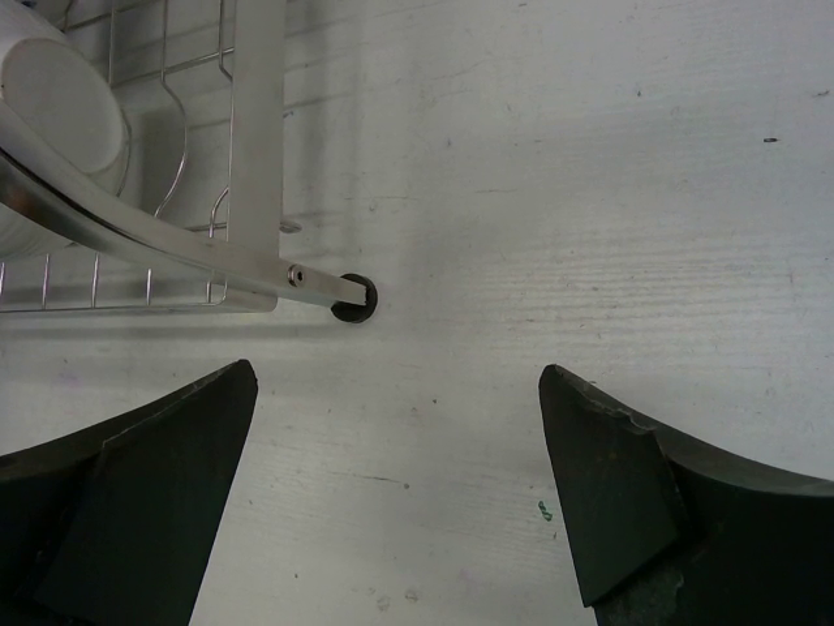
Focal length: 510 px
Input: Is the gap between the fingertips and the dish rack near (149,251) smaller than 0.031m?
Output: No.
